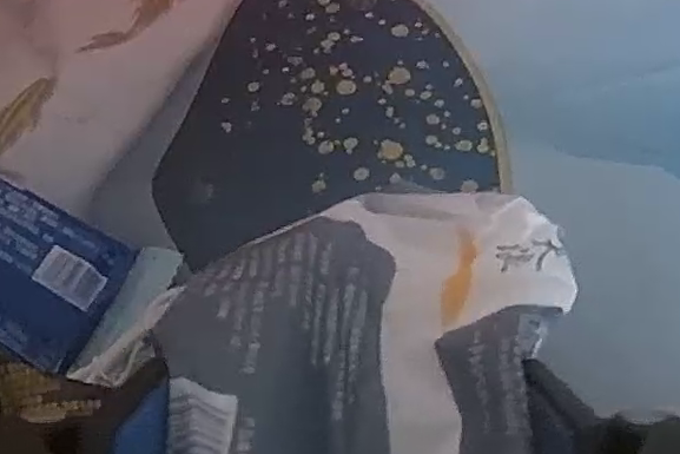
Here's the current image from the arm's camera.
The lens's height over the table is 7.8 inches.
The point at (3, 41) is 0.0 inches above the table.
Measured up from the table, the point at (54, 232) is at 0.6 inches.
